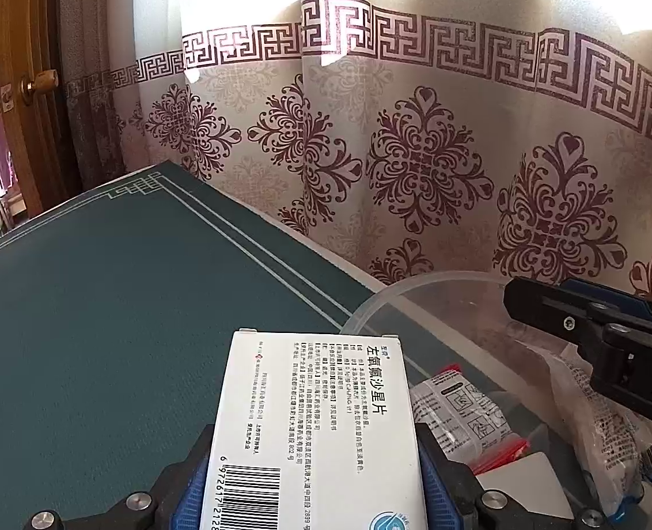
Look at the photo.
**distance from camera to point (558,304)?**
112mm

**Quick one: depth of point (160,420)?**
171mm

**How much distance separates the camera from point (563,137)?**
179mm

